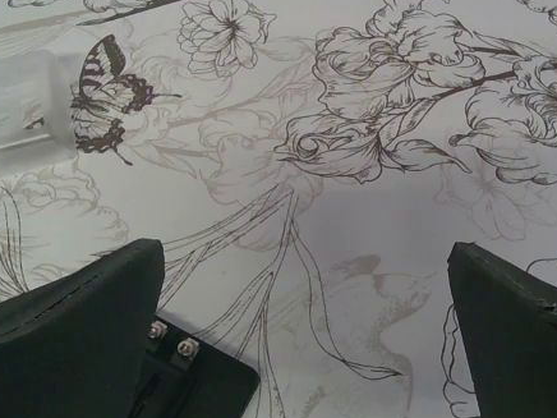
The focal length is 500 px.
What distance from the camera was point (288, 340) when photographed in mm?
207

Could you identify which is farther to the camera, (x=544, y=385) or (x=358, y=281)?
(x=358, y=281)

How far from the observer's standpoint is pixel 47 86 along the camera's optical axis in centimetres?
25.2

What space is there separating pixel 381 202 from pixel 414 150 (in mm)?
34

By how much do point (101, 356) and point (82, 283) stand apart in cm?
1.6

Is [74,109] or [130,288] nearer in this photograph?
[130,288]

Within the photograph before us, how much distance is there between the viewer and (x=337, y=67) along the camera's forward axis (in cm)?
26.8

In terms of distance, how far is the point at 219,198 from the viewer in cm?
23.8

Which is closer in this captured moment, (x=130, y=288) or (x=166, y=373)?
(x=130, y=288)

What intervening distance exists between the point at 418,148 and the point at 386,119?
2.3cm

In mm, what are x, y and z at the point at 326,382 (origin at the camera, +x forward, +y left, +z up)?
(199, -19, -68)

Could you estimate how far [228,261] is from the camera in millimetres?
224

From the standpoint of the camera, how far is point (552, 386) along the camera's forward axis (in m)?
0.088

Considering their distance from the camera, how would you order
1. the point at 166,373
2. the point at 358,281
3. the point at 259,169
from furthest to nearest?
1. the point at 259,169
2. the point at 358,281
3. the point at 166,373

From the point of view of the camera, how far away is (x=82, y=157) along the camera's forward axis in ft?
0.832

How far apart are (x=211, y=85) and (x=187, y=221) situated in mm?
80

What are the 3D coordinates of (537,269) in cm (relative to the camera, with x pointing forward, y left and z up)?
(21.2, -11.3, -2.6)

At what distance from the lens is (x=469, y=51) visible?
0.266 m

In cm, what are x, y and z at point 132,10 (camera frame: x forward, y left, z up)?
(29.7, 8.6, 11.7)

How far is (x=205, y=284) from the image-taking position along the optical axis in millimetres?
221

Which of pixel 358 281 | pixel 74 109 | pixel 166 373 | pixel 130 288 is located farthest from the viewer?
pixel 74 109

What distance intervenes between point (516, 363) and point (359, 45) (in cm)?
21.1

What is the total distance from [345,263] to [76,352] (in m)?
0.141
